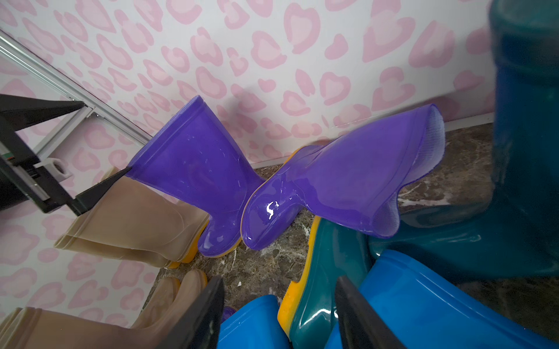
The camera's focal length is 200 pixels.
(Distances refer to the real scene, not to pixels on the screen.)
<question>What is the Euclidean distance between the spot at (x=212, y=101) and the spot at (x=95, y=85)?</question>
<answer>approximately 0.361 m</answer>
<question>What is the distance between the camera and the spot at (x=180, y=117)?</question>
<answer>approximately 0.306 m</answer>
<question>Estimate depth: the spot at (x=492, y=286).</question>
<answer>approximately 0.216 m</answer>
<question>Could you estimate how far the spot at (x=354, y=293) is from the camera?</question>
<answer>approximately 0.079 m</answer>
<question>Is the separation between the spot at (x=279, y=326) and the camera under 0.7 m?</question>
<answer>yes</answer>
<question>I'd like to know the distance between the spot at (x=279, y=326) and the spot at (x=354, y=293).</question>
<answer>approximately 0.265 m</answer>
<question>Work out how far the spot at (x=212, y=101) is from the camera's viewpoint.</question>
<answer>approximately 0.475 m</answer>
